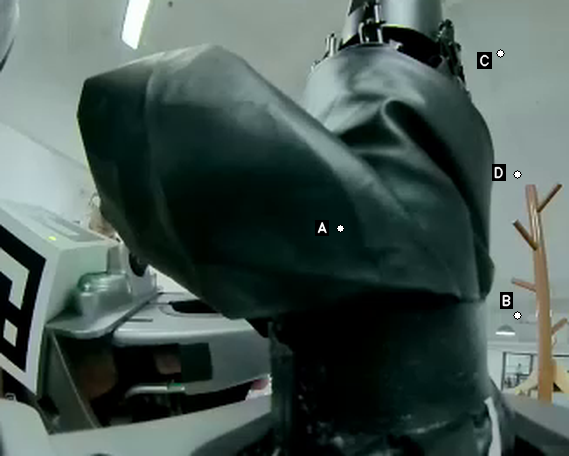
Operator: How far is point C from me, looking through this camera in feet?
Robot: 4.9 feet
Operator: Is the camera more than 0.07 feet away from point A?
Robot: yep
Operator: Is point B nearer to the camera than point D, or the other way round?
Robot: point D
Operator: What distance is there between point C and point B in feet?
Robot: 20.0 feet
